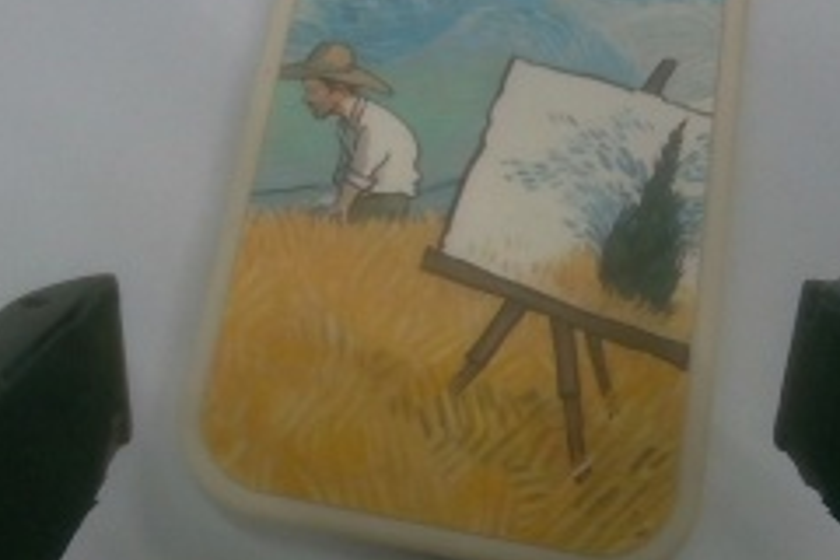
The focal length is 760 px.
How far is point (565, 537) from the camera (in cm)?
11.8
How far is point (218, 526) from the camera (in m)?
0.125
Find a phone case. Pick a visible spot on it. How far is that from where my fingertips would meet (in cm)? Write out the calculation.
Where the fingertips would meet: pixel (440, 300), depth: about 11.2 cm
Phone case: pixel (449, 393), depth: about 12.1 cm
Ahead = object depth - fingertip depth = 12.1 - 11.2 = 0.9 cm
Right of the fingertips: about 0.2 cm
Down from the fingertips: about 1.5 cm
Total distance = sqrt(ahead^2 + right^2 + down^2) = sqrt(0.9^2 + 0.2^2 + 1.5^2) = 1.8 cm
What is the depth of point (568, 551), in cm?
11.8
